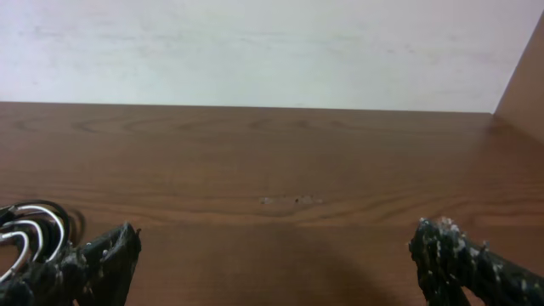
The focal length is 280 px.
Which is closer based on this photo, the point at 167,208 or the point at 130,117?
the point at 167,208

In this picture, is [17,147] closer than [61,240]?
No

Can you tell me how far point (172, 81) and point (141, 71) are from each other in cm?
6.5

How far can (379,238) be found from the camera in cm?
31.3

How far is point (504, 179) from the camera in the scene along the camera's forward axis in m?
0.42

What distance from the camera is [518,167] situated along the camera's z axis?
44.8cm

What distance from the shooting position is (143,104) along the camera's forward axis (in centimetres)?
61.1

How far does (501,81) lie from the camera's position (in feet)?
1.98

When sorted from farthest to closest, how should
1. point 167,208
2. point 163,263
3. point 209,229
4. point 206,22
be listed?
point 206,22
point 167,208
point 209,229
point 163,263

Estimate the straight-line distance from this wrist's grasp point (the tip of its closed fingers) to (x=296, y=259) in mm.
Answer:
208

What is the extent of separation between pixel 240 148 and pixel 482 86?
562mm

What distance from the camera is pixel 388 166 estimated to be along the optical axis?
1.441 feet

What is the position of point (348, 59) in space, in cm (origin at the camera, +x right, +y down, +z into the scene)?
(16.5, -19.1, 57.2)

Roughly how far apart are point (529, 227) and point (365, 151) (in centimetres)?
22.6

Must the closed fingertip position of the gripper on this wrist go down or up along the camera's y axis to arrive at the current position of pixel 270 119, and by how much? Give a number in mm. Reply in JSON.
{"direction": "up", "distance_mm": 101}

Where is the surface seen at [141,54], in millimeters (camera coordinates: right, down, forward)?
(-259, -196, 556)

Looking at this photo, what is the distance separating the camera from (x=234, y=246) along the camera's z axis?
0.978 ft

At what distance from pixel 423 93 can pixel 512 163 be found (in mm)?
227

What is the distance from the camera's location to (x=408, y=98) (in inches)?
24.43

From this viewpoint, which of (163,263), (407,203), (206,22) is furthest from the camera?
(206,22)

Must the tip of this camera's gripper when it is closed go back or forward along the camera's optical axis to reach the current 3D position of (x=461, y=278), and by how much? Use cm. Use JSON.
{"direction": "back", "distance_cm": 2.3}

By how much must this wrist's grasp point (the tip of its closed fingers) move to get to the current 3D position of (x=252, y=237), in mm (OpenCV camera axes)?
(-19, 61, 213)

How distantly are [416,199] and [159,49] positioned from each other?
53.2 centimetres

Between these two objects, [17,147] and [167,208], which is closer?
[167,208]

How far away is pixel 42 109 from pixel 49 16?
0.18 meters

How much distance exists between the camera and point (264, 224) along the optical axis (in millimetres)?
324

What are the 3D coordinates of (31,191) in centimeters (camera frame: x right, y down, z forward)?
(-31.1, 5.2, 35.7)
